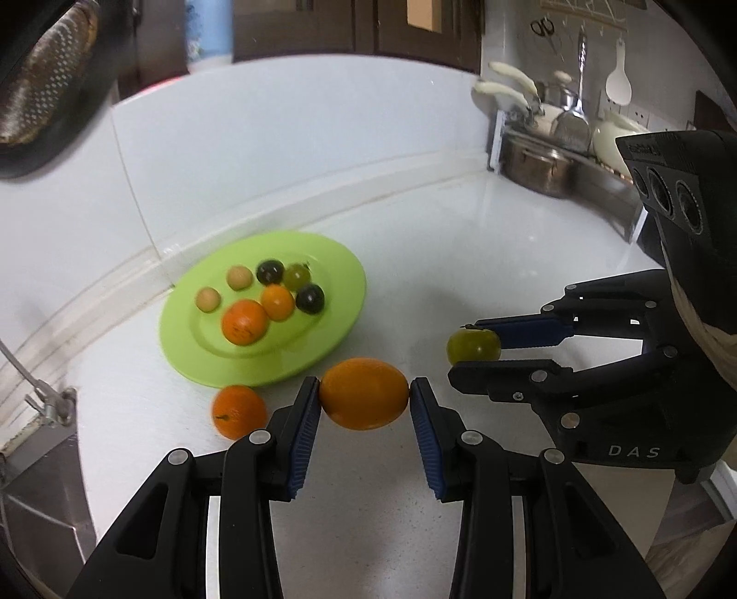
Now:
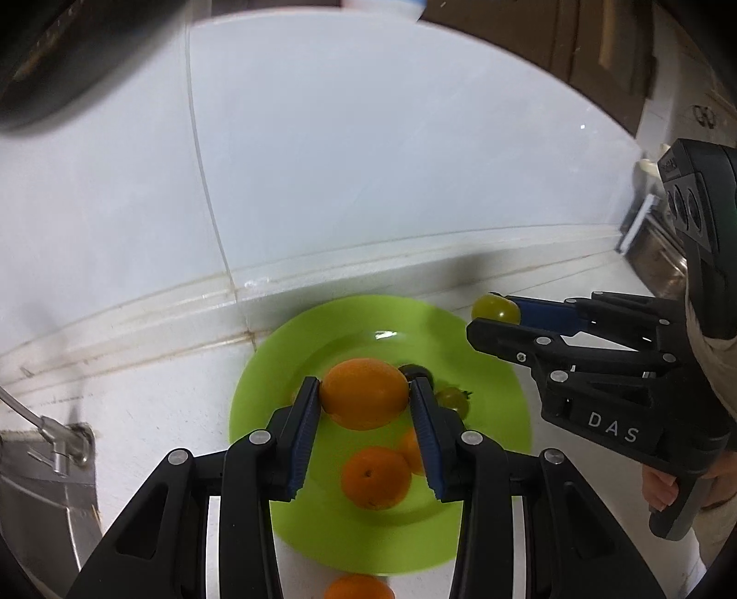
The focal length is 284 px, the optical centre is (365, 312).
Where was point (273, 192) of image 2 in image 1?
[170, 186]
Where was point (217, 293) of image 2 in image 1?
[149, 261]
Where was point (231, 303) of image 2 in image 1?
[158, 265]
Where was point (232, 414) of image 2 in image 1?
[162, 321]
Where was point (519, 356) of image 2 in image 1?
on the gripper
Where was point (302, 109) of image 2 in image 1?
[175, 136]
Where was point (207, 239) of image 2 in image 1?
[138, 225]
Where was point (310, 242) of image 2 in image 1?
[198, 213]
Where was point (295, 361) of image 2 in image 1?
[200, 286]
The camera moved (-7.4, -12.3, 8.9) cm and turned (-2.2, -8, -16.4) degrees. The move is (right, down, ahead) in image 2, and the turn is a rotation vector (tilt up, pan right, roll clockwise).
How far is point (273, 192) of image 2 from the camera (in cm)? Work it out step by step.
Same point in image 1: (170, 186)
Lens distortion: too large to triangulate
Estimated depth ≈ 16.9 cm
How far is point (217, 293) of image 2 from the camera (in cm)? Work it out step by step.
Same point in image 1: (149, 261)
Lens distortion: too large to triangulate
Estimated depth ≈ 20.6 cm
